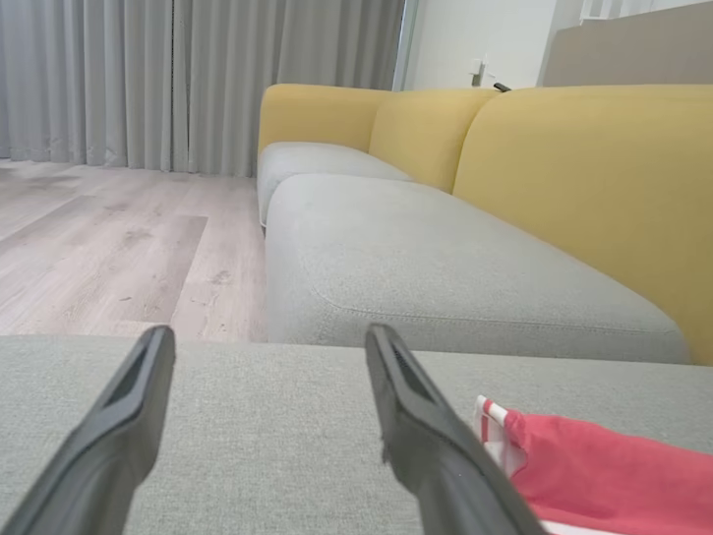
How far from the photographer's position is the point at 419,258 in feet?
2.499

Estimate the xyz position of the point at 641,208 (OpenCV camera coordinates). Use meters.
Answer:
(0.486, -0.101, 0.930)

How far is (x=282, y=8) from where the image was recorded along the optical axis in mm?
3281

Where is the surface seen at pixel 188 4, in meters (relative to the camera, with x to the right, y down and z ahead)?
(-1.110, -1.754, 3.131)

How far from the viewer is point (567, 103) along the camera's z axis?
1.216m

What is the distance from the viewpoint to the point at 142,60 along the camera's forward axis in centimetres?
315.9

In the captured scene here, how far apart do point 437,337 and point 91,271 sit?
48.51 inches

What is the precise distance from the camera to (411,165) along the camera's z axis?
81.16 inches

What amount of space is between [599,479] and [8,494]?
11.59 inches

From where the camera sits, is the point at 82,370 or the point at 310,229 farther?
the point at 310,229

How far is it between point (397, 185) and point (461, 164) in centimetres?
31.8

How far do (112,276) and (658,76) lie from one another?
157.4 centimetres

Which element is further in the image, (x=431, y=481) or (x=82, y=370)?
(x=82, y=370)

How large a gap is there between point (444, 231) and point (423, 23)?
2.556 m

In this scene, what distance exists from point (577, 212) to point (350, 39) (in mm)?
2817

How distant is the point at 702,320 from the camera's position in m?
0.787

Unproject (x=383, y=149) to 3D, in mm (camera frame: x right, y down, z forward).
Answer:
(120, -584, 2503)

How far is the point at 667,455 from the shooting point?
26.7 centimetres

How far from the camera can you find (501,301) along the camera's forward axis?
0.685 m

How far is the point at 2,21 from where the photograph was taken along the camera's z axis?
9.412 feet

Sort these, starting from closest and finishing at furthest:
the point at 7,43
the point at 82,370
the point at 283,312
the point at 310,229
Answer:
the point at 82,370, the point at 283,312, the point at 310,229, the point at 7,43

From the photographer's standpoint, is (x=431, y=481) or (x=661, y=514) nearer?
(x=431, y=481)

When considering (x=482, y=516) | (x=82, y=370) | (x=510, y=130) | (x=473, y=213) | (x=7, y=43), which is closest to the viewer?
(x=482, y=516)
